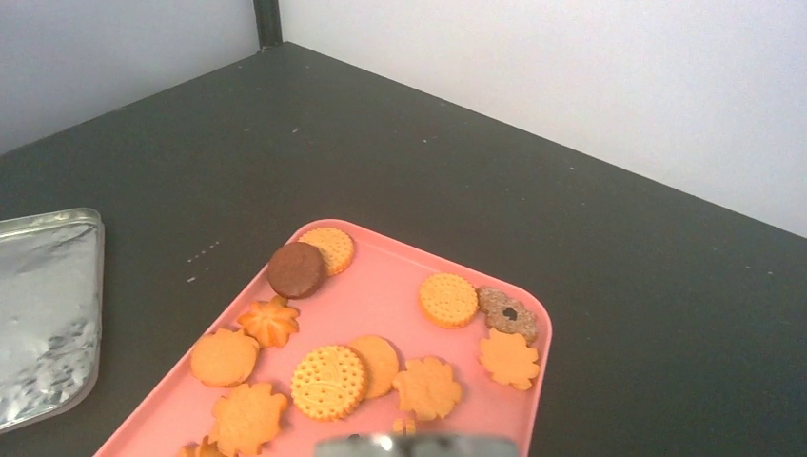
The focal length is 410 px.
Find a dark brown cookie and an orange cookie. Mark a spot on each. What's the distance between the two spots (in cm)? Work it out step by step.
Dark brown cookie: at (295, 268), depth: about 30.9 cm
Orange cookie: at (446, 294), depth: about 31.9 cm
Gap across the image: about 11.6 cm
Depth gap = 31.9 - 30.9 = 1.0 cm
Distance = sqrt(gap across the image^2 + depth gap^2) = sqrt(11.6^2 + 1.0^2) = 11.6 cm
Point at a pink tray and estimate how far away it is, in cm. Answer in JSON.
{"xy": [368, 294], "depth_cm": 32.6}
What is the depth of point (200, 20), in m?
0.596
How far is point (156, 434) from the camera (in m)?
0.241
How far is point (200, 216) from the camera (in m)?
0.374
